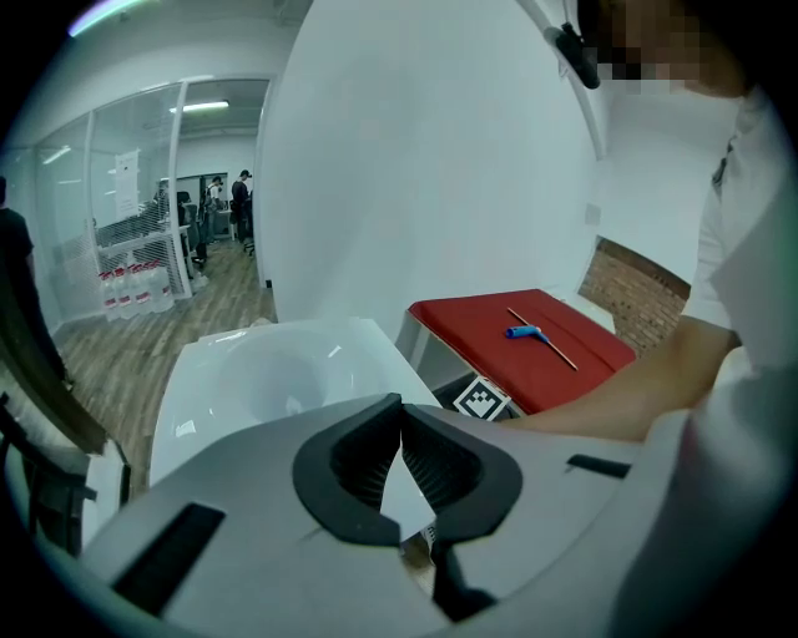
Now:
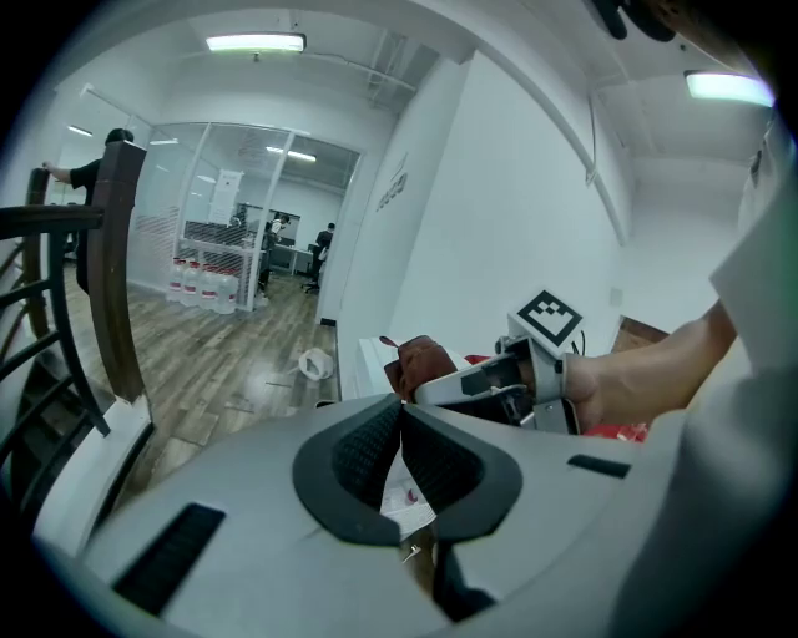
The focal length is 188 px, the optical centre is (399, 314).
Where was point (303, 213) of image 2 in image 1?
[229, 168]
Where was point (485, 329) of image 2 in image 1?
[432, 266]
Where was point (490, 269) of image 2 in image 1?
[425, 174]
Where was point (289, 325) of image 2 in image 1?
[233, 299]
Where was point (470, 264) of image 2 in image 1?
[386, 169]
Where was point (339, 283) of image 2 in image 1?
[274, 236]
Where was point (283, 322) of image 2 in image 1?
[226, 297]
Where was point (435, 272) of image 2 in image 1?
[322, 191]
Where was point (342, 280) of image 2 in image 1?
[276, 233]
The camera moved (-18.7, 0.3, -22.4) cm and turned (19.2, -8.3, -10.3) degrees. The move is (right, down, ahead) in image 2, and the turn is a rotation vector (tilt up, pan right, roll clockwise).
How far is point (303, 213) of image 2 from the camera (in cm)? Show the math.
Same point in image 1: (229, 168)
Lens distortion: too large to triangulate
Depth by eye ~ 421.8 cm
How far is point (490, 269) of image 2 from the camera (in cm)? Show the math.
Same point in image 1: (425, 174)
Lens distortion: too large to triangulate
Depth by eye ~ 69.4 cm
